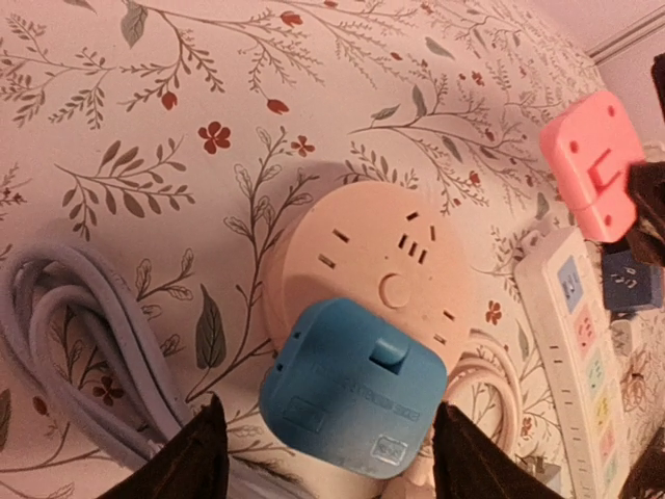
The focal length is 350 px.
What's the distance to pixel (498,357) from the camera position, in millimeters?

Approximately 207 millimeters.

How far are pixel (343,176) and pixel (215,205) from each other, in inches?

Approximately 2.7 inches.

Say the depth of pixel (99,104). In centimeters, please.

Approximately 13.7 centimeters.

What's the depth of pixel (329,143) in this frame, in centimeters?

Approximately 18.7 centimeters.

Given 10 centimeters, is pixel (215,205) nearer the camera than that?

Nope.

